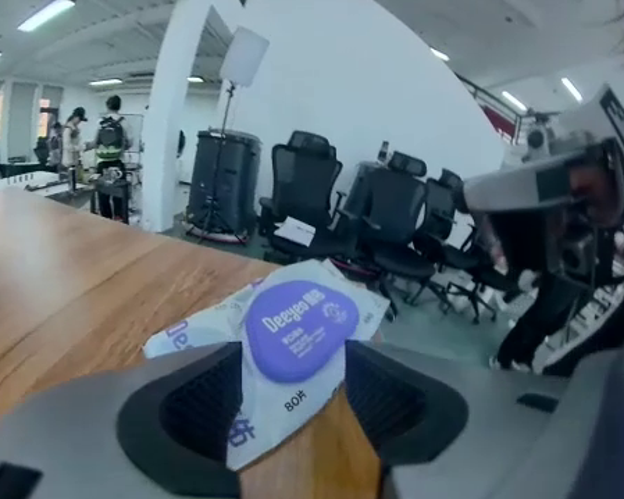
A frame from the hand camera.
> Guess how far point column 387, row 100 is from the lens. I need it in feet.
I'd say 6.6 ft.
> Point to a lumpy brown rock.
I can't tell, because I don't see any lumpy brown rock.
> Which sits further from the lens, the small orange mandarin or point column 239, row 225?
I don't see the small orange mandarin anywhere in the frame.
